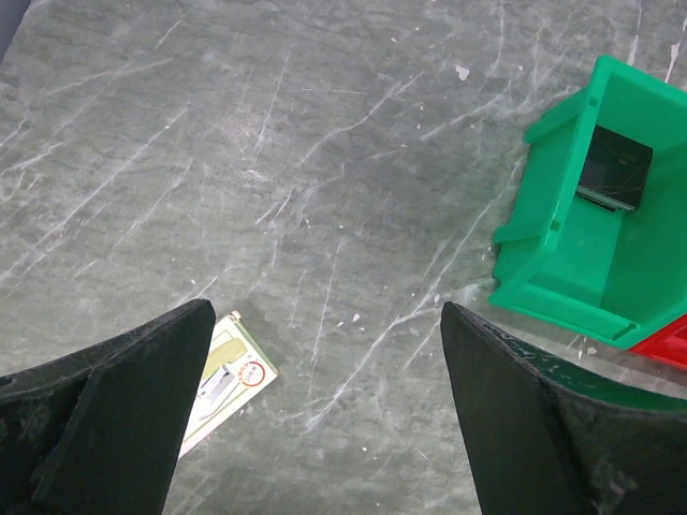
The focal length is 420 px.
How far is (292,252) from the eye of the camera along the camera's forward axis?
0.33m

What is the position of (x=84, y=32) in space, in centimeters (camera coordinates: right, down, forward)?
(-19.4, -17.1, 31.2)

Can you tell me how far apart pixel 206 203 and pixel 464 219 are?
0.673ft

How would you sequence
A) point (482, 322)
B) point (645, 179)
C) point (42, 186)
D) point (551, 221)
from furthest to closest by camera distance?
point (645, 179), point (42, 186), point (551, 221), point (482, 322)

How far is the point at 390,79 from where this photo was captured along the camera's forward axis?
0.34 metres

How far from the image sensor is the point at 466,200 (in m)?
0.35

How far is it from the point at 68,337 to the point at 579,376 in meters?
0.33

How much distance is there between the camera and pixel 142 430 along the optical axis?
0.10 meters

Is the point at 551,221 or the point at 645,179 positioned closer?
the point at 551,221

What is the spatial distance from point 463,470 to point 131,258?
0.31 m

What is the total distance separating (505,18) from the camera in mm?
359

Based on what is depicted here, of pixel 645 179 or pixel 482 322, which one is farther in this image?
pixel 645 179

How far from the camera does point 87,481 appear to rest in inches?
3.20

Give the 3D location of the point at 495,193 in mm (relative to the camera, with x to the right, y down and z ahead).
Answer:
(128, -56, 350)

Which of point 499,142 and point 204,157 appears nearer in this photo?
point 204,157

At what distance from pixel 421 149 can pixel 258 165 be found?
132mm

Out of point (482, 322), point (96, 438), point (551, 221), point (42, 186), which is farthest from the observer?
point (42, 186)

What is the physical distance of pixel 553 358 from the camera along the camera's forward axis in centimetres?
10.2

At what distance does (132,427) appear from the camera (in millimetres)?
98

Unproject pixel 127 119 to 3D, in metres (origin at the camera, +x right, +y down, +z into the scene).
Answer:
(-0.162, -0.106, 0.314)

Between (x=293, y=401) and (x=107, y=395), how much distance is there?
247 millimetres

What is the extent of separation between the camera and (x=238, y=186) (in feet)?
1.06

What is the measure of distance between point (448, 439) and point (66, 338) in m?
0.30
